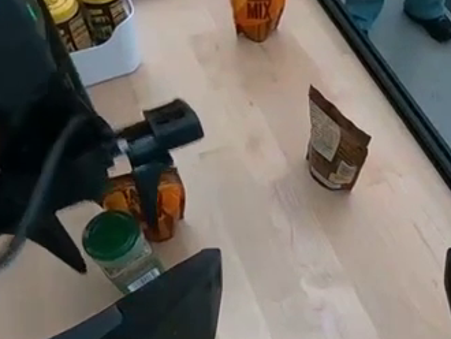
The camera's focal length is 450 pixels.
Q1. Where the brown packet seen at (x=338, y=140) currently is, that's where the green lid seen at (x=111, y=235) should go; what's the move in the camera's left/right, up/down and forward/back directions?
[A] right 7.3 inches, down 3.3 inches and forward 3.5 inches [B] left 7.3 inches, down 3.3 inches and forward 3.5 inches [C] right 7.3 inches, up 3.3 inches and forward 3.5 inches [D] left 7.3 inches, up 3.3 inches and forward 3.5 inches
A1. C

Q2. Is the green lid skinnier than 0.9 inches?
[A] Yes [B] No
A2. B

